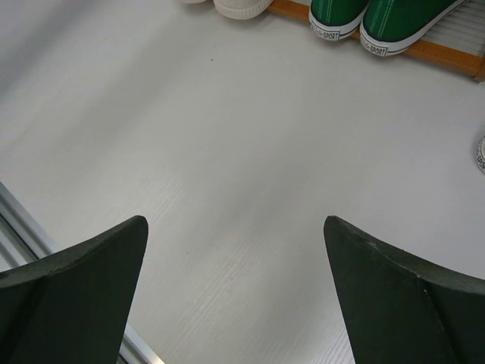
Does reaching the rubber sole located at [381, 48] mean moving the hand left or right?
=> right
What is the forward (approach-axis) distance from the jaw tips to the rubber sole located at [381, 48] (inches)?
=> 10.5 in
